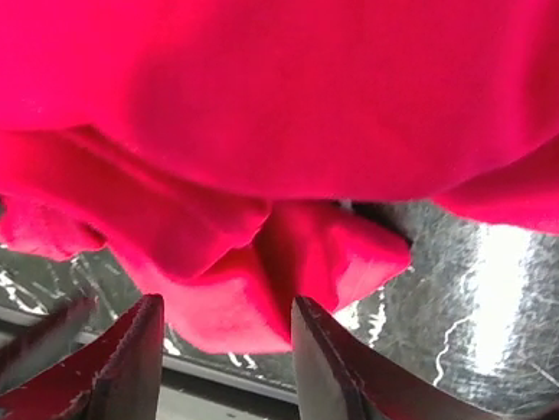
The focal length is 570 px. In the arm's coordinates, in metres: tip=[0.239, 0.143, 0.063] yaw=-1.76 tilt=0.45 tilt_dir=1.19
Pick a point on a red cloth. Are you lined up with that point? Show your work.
Red cloth: at (173, 65)
Where the gripper would land: (259, 249)
Offset right in the picture ≈ -0.006 m
Offset up in the picture ≈ 0.071 m
Picture right, in the arm's axes = (cos(yaw), sin(yaw)) = (cos(-1.76), sin(-1.76)) = (-0.188, -0.982)
Picture up, in the arm's axes = (-sin(yaw), cos(yaw)) = (0.982, -0.188)
Move = offset right * picture right + offset up * picture up = -0.006 * (-0.188, -0.982) + 0.071 * (0.982, -0.188) = (0.071, -0.007) m
Goal = tip + move = (0.239, 0.143) + (0.071, -0.007) = (0.310, 0.136) m
Distance to move = sqrt(0.071^2 + (-0.007)^2) = 0.071 m
Lined up (within 0.02 m)? 0.071 >= 0.02, so no
